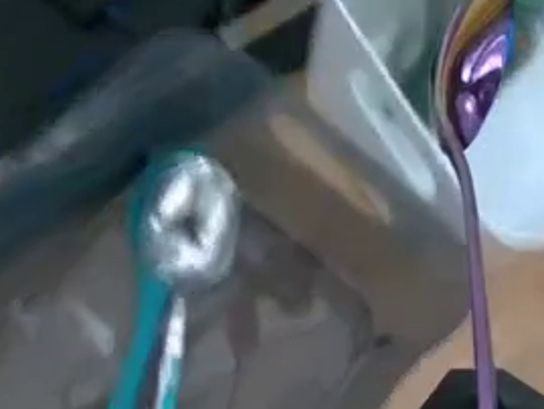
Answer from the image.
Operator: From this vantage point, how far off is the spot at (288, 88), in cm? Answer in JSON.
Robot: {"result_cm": 31.9}
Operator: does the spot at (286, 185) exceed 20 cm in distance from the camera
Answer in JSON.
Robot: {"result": true}
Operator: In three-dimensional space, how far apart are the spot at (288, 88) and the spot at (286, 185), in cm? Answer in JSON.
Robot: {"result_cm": 4.8}
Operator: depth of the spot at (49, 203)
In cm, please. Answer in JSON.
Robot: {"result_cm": 24.7}
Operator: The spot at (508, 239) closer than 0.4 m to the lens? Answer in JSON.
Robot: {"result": true}
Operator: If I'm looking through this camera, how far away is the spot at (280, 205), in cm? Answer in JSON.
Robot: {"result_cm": 30.1}
